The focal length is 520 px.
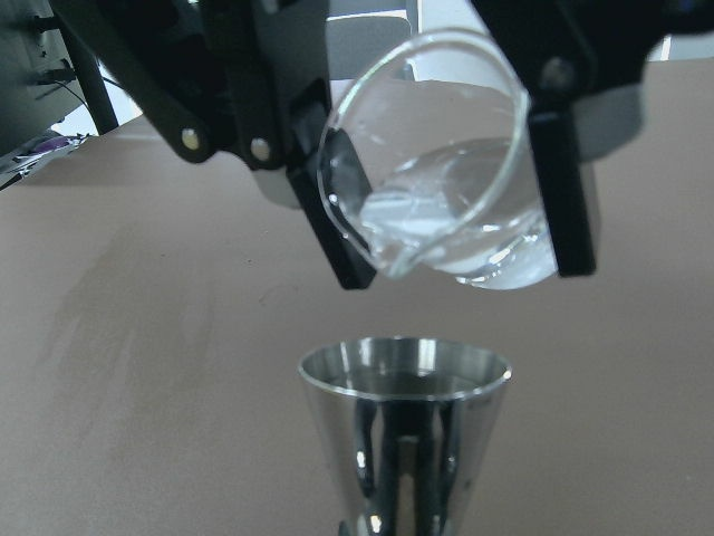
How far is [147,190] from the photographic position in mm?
673

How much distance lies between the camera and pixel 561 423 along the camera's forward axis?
11.48 inches

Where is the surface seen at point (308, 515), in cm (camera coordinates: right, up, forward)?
(-2.5, -12.2, 25.9)

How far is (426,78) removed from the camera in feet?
0.39

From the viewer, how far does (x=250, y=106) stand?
107 mm

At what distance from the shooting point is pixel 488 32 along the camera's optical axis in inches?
3.15

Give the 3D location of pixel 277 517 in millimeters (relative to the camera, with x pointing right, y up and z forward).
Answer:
(-40, -123, 259)

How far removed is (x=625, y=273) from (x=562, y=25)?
0.39 m

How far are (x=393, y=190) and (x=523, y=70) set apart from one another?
4.6cm

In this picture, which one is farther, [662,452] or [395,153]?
[662,452]

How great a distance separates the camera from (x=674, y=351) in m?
0.33

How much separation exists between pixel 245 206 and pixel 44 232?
0.23 metres

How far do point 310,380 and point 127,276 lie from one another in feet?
1.40

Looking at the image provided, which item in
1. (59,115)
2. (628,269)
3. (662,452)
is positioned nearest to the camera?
(662,452)

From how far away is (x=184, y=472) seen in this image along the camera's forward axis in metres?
0.29

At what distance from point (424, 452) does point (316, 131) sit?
75 mm

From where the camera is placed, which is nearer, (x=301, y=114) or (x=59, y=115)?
(x=301, y=114)

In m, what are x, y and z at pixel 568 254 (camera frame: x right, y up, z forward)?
(0.044, 0.004, 0.108)

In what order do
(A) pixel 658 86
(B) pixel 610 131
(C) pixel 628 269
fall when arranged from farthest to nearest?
(A) pixel 658 86 > (C) pixel 628 269 > (B) pixel 610 131

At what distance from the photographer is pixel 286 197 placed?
128 mm

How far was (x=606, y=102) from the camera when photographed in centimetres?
8.2

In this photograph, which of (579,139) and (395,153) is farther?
(395,153)

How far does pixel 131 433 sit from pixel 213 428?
5.1cm
